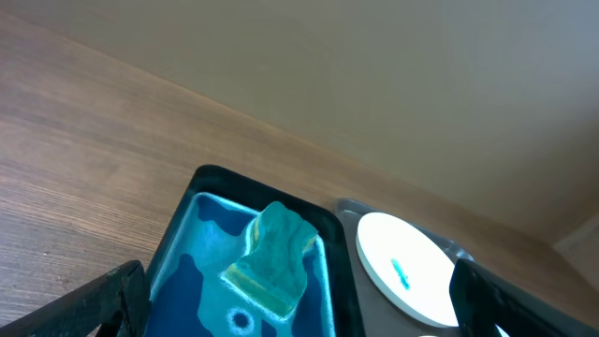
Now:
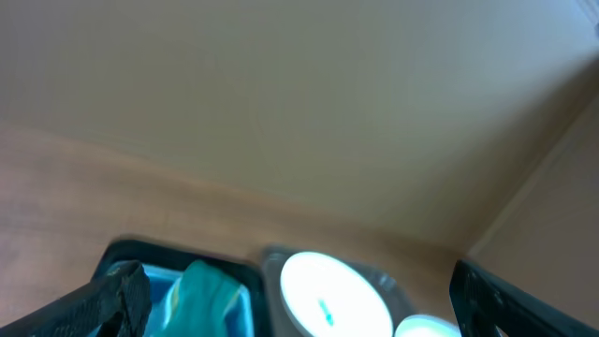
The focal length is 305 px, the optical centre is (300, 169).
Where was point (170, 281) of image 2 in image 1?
[251, 214]
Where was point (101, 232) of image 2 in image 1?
[186, 162]
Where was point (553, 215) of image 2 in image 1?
out of view
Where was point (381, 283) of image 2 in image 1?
[457, 256]
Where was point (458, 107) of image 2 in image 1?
[579, 68]
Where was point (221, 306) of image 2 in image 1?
[300, 246]
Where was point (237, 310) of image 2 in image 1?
[313, 254]
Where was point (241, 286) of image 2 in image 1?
[317, 234]
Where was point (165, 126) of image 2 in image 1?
[246, 69]
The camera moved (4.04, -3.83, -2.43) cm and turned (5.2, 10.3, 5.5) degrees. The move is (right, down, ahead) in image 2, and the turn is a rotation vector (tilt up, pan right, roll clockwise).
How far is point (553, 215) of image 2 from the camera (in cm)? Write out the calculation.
In image 1: out of view, so can't triangulate
Estimated depth ≈ 82.6 cm
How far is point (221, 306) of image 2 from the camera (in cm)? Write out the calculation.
In image 1: (300, 246)
Lens distortion: small
Corrected for the turn = (300, 246) rotated by (-5.2, -10.3, -5.5) degrees = (253, 280)
Shift in x = 253 - 221 = 32 px
Pixels from centre = 253 - 300 = -47 px
Depth = (focal length · move right - pixels from centre · move ahead) / shift = (305 · 4.04 - (-47) · (-2.43)) / 32 = (1232.2 - 114.21) / 32 = 1117.99 / 32 = 34.9 cm
